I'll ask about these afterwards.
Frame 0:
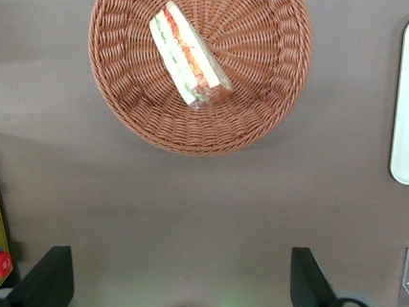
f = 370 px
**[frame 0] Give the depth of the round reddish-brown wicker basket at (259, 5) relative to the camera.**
Looks like 49.4 cm.

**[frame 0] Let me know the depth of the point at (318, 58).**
53.0 cm.

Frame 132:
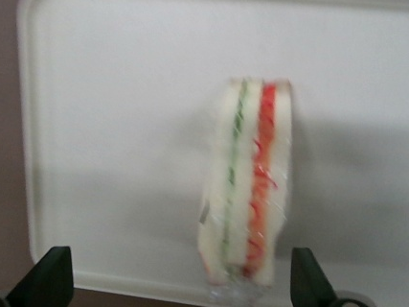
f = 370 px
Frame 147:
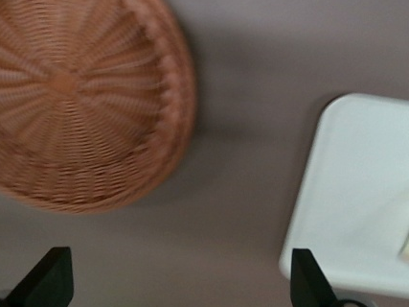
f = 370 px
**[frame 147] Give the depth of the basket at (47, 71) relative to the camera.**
Estimated at 40.9 cm.

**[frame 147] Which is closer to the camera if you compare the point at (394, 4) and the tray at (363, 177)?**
the point at (394, 4)

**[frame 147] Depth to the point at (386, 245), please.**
The depth is 49.0 cm.

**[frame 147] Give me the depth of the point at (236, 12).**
Roughly 37.8 cm.

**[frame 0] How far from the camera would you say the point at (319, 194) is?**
Around 61.2 cm.

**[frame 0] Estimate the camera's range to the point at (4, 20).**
About 53.1 cm from the camera.

